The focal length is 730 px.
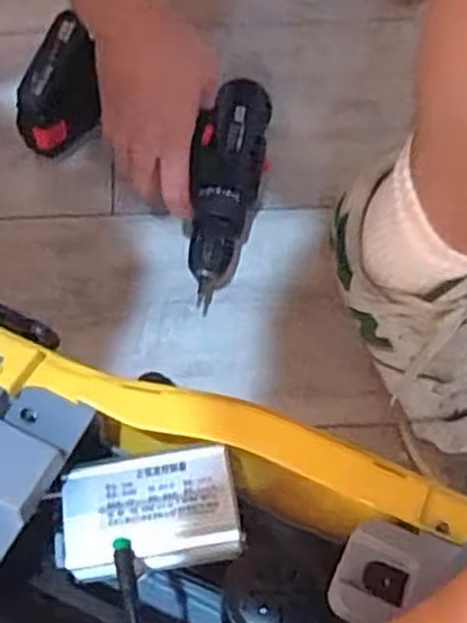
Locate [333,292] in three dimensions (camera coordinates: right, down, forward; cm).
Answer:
(8.5, -1.4, 63.0)

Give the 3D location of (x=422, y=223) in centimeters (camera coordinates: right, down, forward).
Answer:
(11.1, -5.0, 44.6)

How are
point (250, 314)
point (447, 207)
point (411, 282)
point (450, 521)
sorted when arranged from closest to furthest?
point (450, 521) → point (447, 207) → point (411, 282) → point (250, 314)

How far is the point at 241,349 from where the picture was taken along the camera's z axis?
0.609 m

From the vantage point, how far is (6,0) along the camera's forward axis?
83.0 centimetres

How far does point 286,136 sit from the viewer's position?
2.263 feet

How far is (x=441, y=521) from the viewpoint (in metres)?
0.327

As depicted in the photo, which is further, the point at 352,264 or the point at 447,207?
the point at 352,264

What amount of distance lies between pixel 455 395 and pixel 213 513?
0.258 m

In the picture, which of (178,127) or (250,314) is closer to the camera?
(178,127)

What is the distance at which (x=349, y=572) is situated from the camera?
311 mm

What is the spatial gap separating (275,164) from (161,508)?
0.418 metres

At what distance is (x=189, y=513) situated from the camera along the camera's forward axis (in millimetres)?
326

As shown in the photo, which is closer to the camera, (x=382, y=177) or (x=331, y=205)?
(x=382, y=177)

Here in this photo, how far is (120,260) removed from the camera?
2.102 feet

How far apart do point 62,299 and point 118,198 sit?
0.108 m

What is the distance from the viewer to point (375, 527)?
325mm

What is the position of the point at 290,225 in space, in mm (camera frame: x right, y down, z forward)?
(49, -72, 652)

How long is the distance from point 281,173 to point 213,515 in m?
0.415

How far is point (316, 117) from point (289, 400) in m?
0.274

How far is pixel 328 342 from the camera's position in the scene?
2.000ft

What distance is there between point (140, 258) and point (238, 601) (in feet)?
1.245

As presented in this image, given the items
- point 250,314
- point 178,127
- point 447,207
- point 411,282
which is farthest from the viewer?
point 250,314
